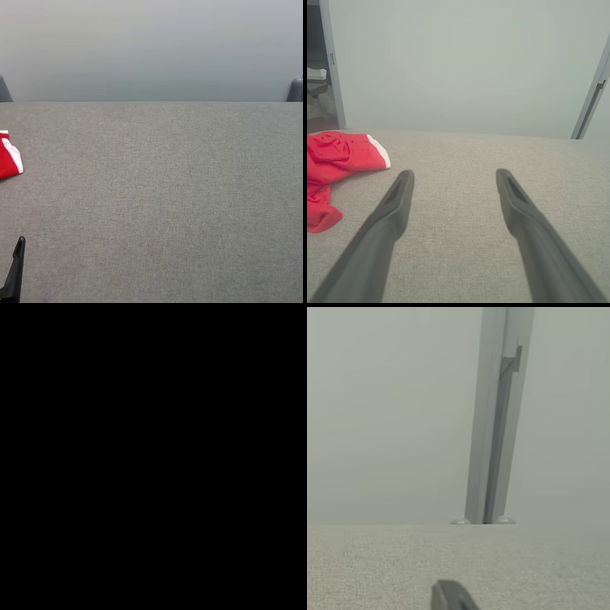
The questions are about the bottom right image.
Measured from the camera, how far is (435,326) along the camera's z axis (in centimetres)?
73.7

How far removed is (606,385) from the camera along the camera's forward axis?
31.74 inches

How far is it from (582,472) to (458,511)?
19.5 cm

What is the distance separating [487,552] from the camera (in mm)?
447

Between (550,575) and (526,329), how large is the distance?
17.10 inches

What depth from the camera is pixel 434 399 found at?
2.522 ft

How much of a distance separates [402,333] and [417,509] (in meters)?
0.268

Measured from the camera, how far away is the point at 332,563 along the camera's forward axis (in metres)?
0.398

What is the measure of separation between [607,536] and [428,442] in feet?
1.125

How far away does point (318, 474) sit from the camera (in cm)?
76.9

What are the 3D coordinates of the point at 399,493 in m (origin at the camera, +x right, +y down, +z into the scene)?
(-0.094, 0.055, 0.805)

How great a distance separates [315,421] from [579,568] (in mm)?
464

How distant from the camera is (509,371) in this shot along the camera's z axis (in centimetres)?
77.7

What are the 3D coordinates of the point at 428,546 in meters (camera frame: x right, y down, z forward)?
(-0.025, 0.079, 0.448)

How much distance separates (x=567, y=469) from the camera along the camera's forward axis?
83.9cm

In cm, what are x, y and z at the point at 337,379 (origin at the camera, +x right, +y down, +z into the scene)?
(-17.6, -11.7, 73.3)

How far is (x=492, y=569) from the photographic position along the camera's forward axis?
41.7 cm

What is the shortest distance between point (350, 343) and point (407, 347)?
0.263 ft
